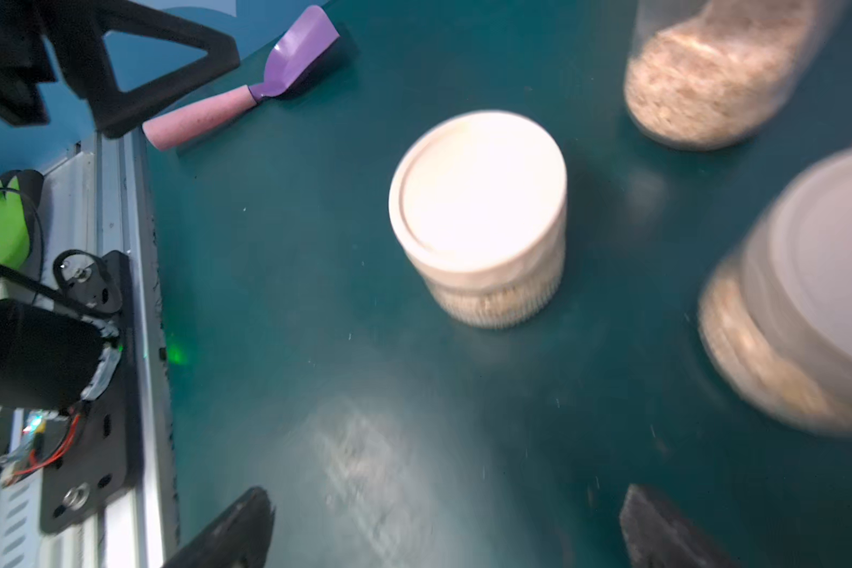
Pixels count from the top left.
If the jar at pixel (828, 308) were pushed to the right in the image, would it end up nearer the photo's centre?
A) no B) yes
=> A
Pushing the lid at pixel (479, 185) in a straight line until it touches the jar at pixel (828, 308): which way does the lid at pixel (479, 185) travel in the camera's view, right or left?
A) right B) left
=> A
